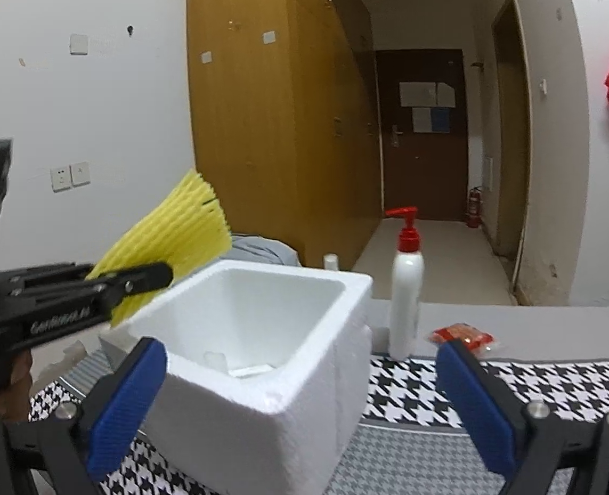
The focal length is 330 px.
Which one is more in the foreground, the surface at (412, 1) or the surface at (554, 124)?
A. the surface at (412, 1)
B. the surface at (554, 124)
B
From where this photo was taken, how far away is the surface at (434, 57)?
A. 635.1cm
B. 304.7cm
B
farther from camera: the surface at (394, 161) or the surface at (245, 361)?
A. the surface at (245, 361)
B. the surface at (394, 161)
B
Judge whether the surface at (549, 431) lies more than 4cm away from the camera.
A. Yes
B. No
A
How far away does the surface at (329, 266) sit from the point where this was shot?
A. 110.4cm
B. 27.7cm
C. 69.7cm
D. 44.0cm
D
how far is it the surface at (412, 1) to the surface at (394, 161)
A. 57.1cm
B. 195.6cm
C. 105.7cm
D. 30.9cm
B
